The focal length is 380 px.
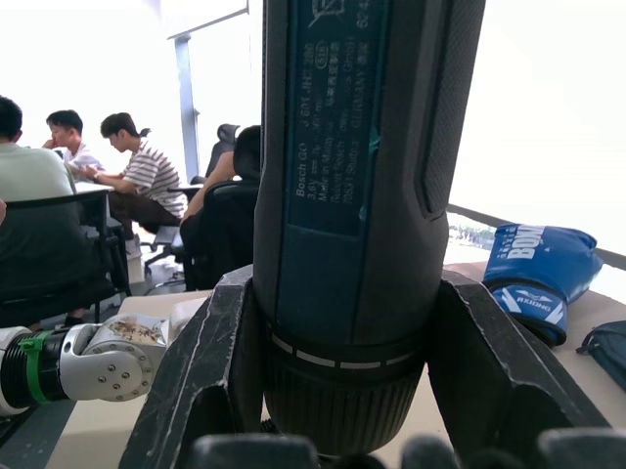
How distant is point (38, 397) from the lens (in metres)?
0.293

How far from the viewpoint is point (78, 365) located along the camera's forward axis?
291 mm

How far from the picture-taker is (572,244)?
1.972ft

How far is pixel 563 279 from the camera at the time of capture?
1.861ft

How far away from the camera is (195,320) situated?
0.219 feet

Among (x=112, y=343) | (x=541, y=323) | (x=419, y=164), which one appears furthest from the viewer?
(x=541, y=323)

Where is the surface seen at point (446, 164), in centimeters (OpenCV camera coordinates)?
(2.1, -1.1, 6.3)

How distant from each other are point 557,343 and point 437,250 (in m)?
0.528

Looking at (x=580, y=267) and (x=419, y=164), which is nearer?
(x=419, y=164)

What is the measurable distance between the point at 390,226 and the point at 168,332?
293 mm

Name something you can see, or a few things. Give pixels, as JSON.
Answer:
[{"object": "table", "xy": [108, 306]}]

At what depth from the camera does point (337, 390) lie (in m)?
0.074

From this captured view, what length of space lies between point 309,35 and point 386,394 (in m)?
0.066

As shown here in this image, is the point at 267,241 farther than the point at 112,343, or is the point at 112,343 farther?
the point at 112,343

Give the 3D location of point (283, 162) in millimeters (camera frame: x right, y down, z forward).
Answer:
(-5, -11, 63)

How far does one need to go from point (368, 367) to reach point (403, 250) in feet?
0.079

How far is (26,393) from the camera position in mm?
289

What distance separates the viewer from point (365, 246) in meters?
0.062
